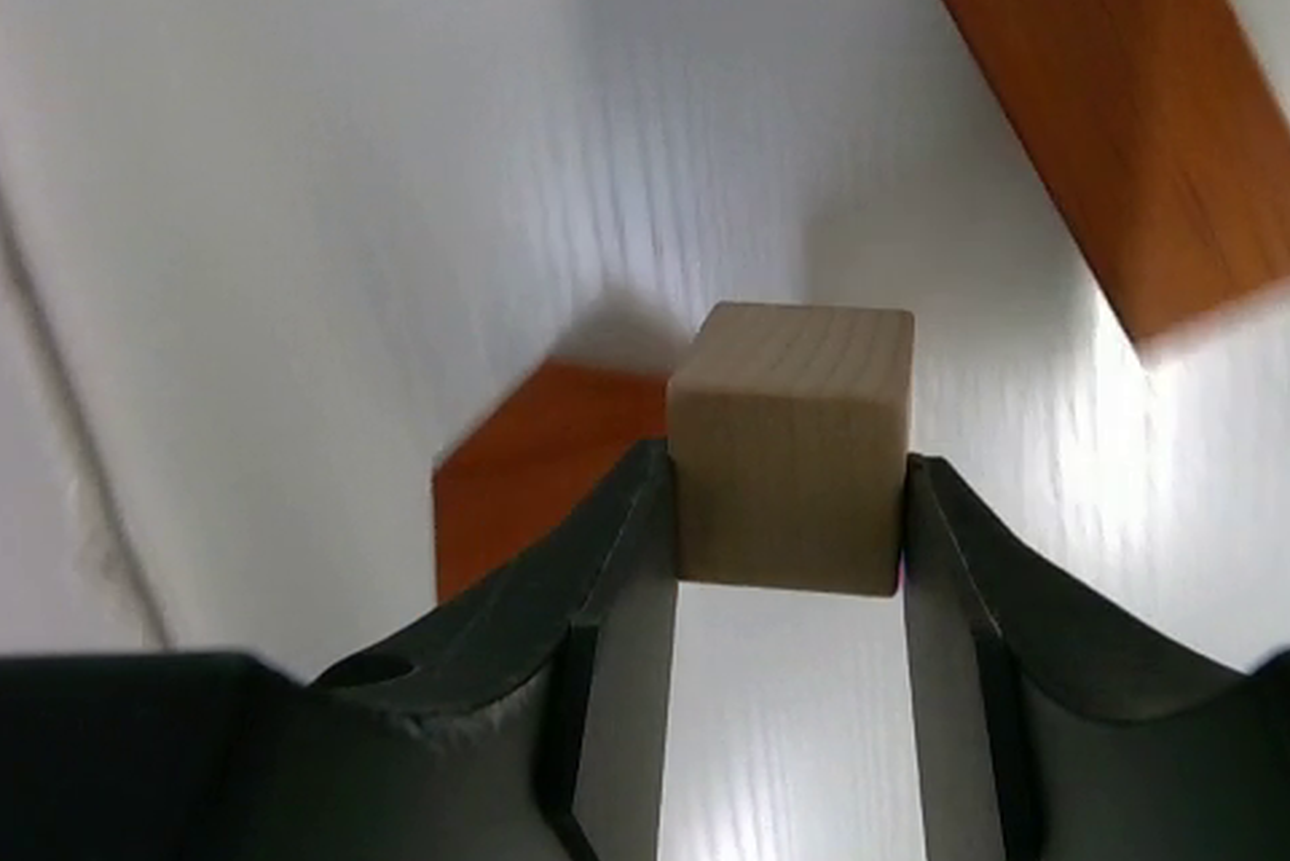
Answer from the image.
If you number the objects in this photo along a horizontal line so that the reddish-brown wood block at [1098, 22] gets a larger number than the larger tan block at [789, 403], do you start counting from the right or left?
left
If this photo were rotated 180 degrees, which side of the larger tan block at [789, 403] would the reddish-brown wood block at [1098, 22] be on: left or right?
left
